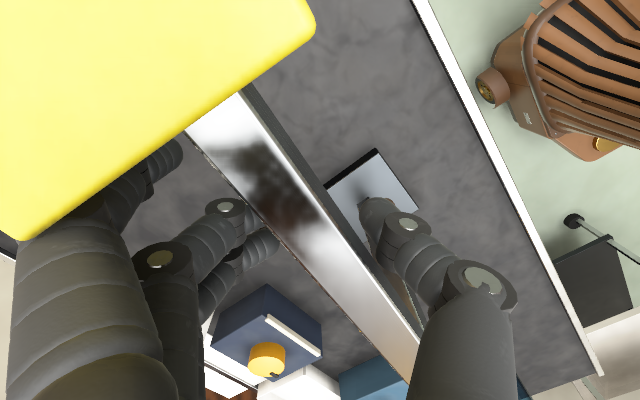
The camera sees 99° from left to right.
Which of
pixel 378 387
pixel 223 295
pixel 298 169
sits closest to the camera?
pixel 298 169

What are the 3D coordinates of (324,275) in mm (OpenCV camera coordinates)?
(2, 30, 109)

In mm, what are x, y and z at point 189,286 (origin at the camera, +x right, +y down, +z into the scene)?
(-39, 26, 82)

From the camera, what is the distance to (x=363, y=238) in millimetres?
373

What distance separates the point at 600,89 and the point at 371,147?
828mm

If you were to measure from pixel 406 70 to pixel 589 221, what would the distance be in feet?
6.017

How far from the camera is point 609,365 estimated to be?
123.1 centimetres

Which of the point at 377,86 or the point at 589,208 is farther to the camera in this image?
the point at 589,208

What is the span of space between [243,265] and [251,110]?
77 mm

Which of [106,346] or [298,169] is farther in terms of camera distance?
[298,169]

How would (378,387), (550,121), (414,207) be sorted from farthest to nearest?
(550,121) → (378,387) → (414,207)

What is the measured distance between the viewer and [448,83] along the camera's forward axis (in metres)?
0.298

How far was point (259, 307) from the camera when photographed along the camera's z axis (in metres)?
0.399

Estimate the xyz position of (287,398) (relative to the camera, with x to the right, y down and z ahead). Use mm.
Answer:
(-72, 442, 611)

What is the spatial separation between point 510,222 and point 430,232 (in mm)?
367

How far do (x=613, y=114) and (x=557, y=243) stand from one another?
3.690 feet

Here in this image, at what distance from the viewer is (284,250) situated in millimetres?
404

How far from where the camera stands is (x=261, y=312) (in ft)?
1.270

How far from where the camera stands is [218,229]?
10.2 cm

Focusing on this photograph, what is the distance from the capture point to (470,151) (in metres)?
0.338

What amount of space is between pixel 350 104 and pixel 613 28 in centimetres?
89.6

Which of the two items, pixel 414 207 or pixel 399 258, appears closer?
pixel 399 258

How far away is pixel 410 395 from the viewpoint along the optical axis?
65 mm
